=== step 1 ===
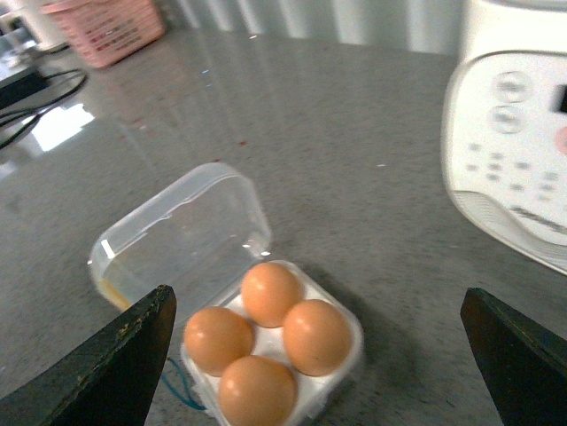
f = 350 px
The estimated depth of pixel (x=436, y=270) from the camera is twenty-six centimetres.
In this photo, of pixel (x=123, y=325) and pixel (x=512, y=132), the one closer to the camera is pixel (x=123, y=325).
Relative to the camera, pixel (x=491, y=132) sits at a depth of twenty centimetres.
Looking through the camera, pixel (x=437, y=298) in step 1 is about twenty-five centimetres away.
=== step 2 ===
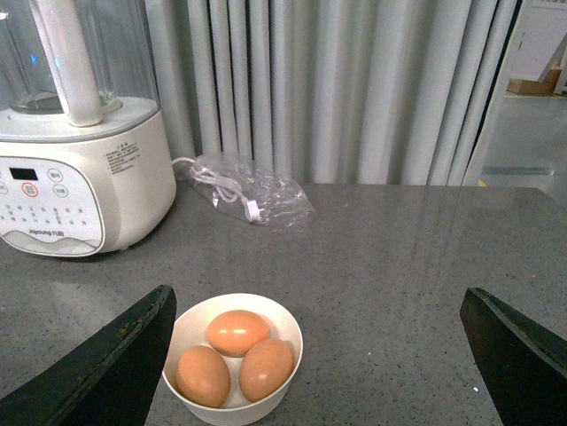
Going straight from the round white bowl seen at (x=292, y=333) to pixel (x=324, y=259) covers seventeen centimetres.
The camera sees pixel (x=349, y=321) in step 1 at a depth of twenty-one centimetres.
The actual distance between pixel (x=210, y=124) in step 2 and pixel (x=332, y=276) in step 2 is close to thirty-six centimetres.
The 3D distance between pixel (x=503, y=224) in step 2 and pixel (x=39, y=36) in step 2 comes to sixty-six centimetres.
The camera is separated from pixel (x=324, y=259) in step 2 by forty-seven centimetres.
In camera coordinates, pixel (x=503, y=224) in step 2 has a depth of fifty-six centimetres.
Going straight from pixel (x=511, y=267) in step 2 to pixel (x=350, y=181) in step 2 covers thirty-four centimetres.
